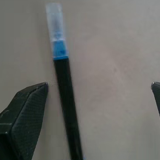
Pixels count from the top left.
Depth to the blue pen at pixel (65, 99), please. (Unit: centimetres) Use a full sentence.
Seen from the camera, the blue pen at pixel (65, 99) lies at a depth of 10.5 cm.
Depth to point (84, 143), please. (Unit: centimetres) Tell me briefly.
From the lens, point (84, 143) is about 10.9 cm away.
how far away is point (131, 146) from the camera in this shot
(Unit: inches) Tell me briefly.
In camera coordinates, point (131, 146) has a depth of 4.5 in.
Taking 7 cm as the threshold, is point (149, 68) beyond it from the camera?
Yep.
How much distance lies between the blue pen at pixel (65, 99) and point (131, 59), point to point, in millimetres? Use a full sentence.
The distance from the blue pen at pixel (65, 99) to point (131, 59) is 59 mm.
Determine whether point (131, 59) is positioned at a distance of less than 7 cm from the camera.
Nope.
